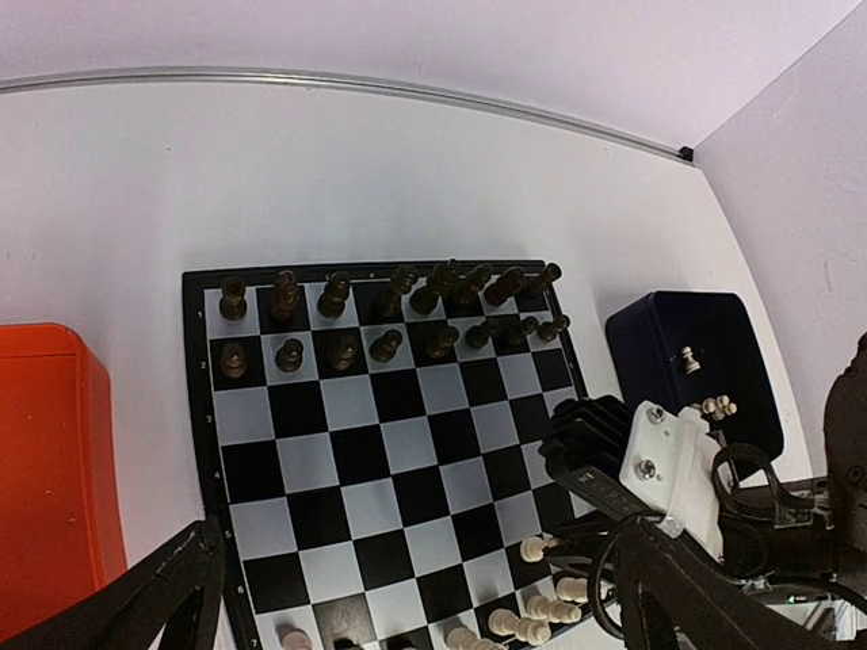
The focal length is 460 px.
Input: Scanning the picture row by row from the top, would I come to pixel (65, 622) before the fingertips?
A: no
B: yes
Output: A
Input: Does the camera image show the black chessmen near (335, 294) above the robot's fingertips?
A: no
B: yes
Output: B
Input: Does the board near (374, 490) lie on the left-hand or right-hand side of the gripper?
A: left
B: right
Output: A
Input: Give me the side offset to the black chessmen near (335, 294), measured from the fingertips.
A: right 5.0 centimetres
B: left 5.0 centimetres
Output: B
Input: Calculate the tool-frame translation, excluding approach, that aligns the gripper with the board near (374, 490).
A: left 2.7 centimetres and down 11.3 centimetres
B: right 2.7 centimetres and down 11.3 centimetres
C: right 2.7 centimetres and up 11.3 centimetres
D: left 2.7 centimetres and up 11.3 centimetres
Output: A
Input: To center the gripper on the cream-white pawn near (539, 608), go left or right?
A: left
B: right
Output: B
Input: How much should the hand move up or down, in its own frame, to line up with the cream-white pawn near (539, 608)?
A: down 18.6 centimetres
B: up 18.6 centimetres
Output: A
